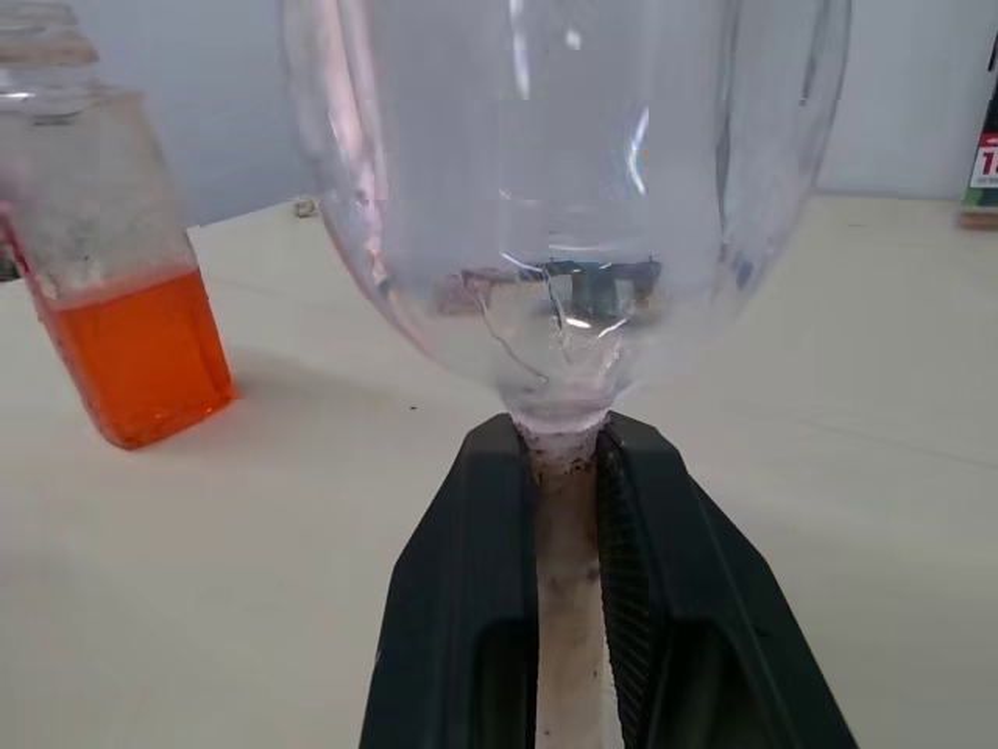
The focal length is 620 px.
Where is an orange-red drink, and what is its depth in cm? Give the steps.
Pixel: (141, 347)
Edge pixels: (119, 286), (164, 435)
Apparent size = sqrt((164 - 119)^2 + (435 - 286)^2) = 156 px
Physical size: about 6.7 cm
Distance from the camera = focal length * physical size / apparent size = 620 * 6.7 / 156 = 26.6 cm
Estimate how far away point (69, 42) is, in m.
0.223
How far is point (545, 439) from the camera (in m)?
0.083
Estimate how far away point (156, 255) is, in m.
0.253
